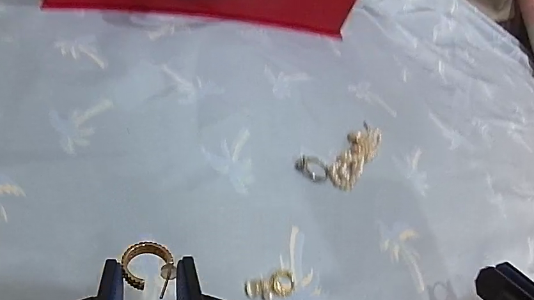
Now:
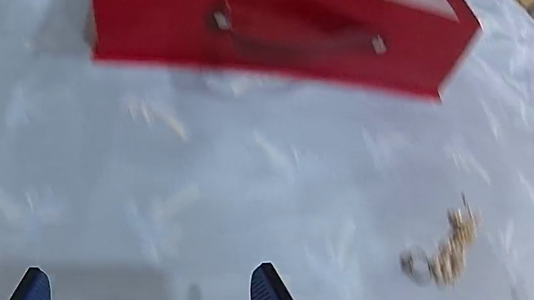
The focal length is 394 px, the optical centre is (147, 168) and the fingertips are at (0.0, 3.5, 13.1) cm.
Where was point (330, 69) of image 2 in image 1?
[239, 11]
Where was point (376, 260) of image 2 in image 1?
[271, 160]
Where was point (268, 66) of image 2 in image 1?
[185, 10]
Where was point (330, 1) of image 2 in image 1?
out of view
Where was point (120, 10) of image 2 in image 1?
out of view
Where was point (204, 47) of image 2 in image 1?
out of view
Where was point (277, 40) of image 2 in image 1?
out of view
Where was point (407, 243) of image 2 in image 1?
[302, 151]
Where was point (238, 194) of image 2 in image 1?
[146, 105]
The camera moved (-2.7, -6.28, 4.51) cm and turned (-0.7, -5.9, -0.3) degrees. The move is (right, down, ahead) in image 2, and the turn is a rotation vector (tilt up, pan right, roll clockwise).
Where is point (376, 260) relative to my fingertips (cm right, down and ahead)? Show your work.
Match in image 1: (271, 160)
Lens distortion: too large to triangulate
Depth ≈ 20.1 cm
Right of the camera ≈ 13.6 cm
Down from the camera ≈ 5.5 cm
Offset = (right, down, depth) - fingertips = (13.6, 5.5, 20.1) - (0.0, 3.5, 13.1) = (13.6, 2.0, 7.0) cm
Would closing now pinch that exact spot? no
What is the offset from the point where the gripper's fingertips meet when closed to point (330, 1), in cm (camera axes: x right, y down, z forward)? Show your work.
Match in image 1: out of view, so can't triangulate
Depth ≈ 23.9 cm
Right of the camera ≈ 12.9 cm
Down from the camera ≈ -11.8 cm
Offset = (right, down, depth) - fingertips = (12.9, -11.8, 23.9) - (0.0, 3.5, 13.1) = (12.9, -15.3, 10.8) cm
Would closing now pinch that exact spot? no
